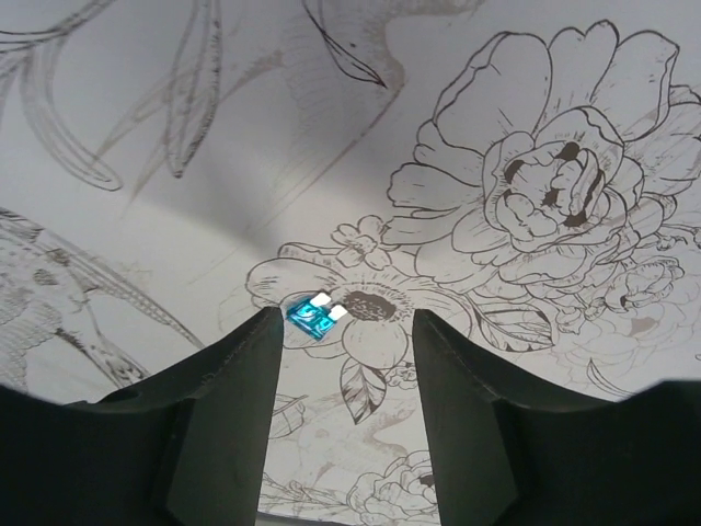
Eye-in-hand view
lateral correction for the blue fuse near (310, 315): left
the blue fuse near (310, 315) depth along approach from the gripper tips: 0.6 in
